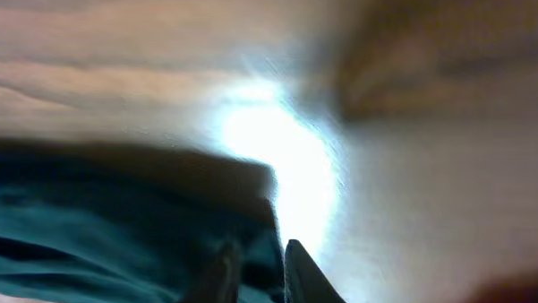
Question: Looking at the gripper, is the dark fabric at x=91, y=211 off to its left or its right?
Answer: left

Question: How far ahead of the fingertips, in the direction they point, is the dark fabric, in inches?
Answer: 1.9

